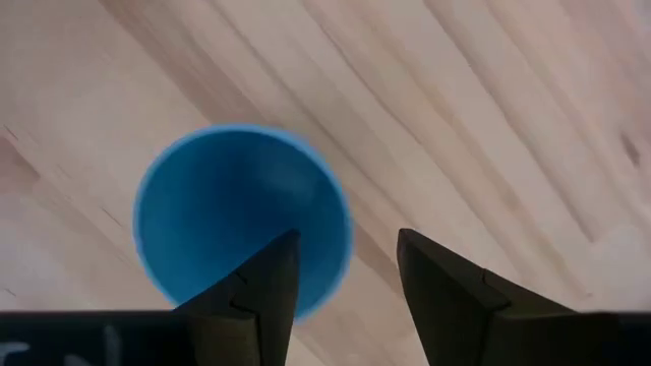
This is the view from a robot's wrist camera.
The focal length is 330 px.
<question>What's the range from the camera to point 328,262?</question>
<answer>Maybe 5.6 inches.</answer>
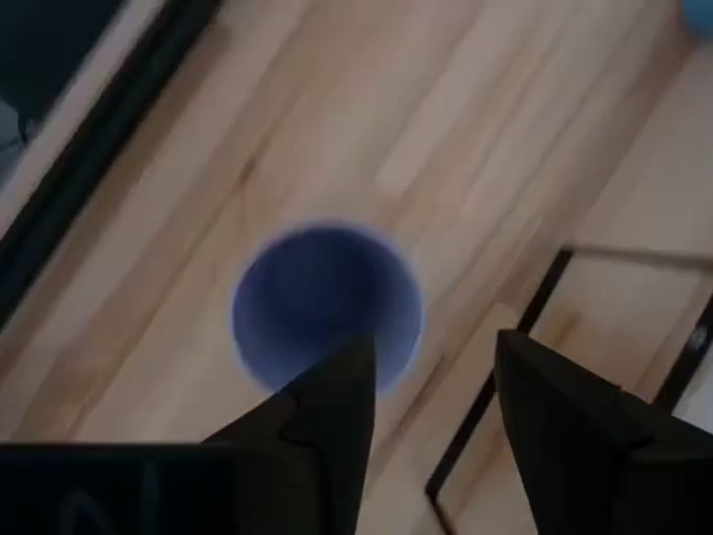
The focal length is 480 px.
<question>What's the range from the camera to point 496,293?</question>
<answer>Maybe 13.0 inches.</answer>
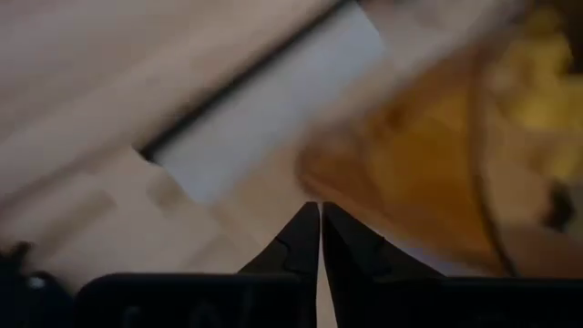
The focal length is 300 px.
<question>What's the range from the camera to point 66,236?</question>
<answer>Maybe 11.6 inches.</answer>
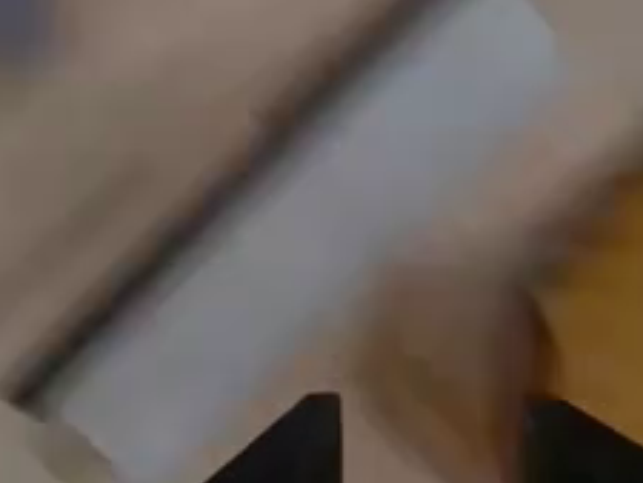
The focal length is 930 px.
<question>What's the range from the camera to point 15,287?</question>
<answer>Maybe 16.3 inches.</answer>
